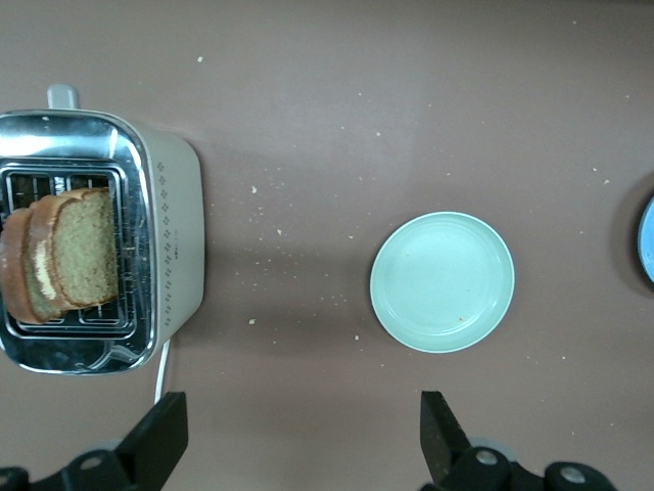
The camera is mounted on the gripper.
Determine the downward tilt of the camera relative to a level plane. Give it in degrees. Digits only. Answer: 81
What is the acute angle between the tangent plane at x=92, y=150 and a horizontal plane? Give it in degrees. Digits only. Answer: 3
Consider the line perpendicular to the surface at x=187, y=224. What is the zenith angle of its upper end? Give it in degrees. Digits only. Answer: 90
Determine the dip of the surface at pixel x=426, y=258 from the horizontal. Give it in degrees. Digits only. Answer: 1
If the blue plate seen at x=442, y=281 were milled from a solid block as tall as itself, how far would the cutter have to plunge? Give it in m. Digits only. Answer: 0.011
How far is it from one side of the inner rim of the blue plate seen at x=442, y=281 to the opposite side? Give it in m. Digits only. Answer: 0.187
